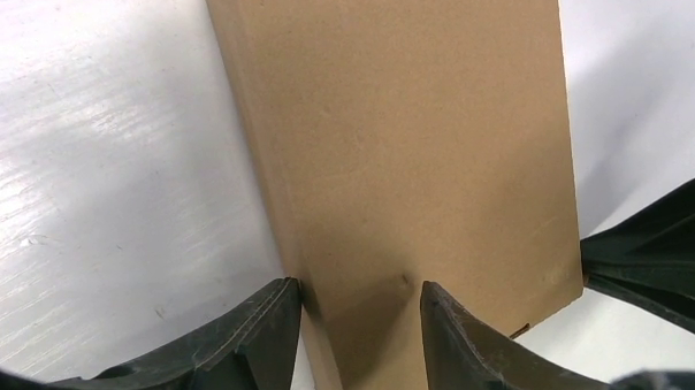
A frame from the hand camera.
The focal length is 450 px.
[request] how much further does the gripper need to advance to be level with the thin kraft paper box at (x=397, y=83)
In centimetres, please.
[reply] Close to 5.0 centimetres.
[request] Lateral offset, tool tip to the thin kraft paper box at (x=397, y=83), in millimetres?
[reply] Looks like 13 millimetres right.
